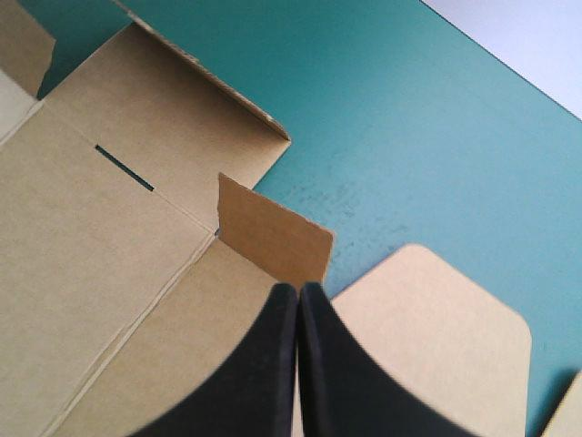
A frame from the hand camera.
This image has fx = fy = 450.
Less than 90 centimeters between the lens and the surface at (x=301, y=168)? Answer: Yes
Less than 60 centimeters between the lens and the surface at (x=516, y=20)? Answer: Yes
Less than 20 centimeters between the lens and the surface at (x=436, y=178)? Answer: No
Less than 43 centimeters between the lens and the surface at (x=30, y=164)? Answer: Yes
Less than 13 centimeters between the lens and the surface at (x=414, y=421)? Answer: Yes
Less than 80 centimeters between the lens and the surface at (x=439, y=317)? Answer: Yes
